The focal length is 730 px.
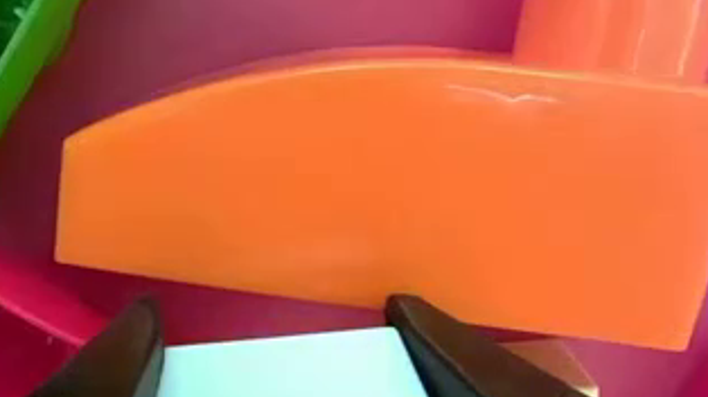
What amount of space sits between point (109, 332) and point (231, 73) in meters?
0.049

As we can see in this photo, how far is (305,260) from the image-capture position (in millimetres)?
109

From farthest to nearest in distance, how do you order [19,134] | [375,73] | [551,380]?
[19,134]
[375,73]
[551,380]

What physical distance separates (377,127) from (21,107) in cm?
7.0

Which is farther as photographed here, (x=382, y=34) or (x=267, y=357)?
(x=382, y=34)

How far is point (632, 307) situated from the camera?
0.374 ft

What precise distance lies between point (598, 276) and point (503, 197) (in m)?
0.018

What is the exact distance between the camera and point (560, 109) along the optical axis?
0.349 feet

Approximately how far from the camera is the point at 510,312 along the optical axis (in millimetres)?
113

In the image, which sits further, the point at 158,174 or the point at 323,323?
the point at 323,323

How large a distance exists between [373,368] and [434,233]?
0.085 feet

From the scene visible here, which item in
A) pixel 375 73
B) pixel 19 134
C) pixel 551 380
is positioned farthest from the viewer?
pixel 19 134

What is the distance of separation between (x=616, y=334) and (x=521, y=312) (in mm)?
14

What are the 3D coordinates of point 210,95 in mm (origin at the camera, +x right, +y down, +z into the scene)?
(-21, -15, 103)

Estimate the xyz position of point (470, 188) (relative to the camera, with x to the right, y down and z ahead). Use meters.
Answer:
(0.016, -0.001, 0.108)

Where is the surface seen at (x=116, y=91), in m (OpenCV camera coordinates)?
(-0.044, -0.020, 0.131)

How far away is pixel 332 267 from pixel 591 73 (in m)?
0.044

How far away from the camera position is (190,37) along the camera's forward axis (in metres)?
0.130

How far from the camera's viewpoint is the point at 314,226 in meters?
0.108

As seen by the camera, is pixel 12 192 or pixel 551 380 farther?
pixel 12 192

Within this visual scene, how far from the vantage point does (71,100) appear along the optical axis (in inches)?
5.13

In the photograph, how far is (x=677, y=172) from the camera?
0.359 ft

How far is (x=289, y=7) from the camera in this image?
0.429 ft
